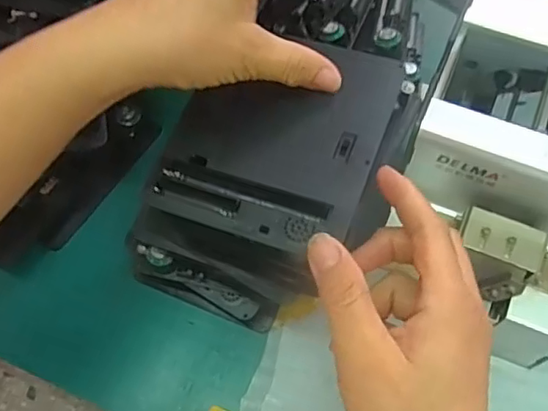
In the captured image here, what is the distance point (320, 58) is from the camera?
0.315 m

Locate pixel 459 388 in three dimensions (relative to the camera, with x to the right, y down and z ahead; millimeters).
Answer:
(78, 77, 243)

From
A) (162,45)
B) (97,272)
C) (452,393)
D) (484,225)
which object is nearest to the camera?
(452,393)

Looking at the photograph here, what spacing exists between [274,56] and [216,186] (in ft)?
0.254

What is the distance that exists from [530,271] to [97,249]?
30.5 cm

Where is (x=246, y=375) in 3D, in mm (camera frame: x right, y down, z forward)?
(-19, 117, 398)

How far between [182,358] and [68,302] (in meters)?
0.097

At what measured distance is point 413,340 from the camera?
9.79 inches

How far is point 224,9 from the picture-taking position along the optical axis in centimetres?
28.1

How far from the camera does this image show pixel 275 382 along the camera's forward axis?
393 mm

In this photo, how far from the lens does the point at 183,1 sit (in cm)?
27.3

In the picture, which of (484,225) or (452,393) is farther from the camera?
(484,225)

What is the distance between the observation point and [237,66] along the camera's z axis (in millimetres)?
293

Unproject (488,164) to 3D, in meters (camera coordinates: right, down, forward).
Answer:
(0.115, -0.022, 0.309)

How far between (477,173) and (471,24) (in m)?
0.093

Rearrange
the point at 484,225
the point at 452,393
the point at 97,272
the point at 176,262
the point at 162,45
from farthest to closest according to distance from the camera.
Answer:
the point at 97,272 > the point at 176,262 > the point at 484,225 > the point at 162,45 > the point at 452,393

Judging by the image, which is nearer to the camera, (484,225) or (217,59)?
(217,59)

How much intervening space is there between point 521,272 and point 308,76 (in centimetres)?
16.2

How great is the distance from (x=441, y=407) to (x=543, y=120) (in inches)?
7.13

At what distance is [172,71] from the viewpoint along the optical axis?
281 mm

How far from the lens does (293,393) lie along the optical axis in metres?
0.388

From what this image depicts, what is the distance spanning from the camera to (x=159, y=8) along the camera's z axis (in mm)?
270

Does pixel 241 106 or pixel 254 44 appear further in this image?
pixel 241 106
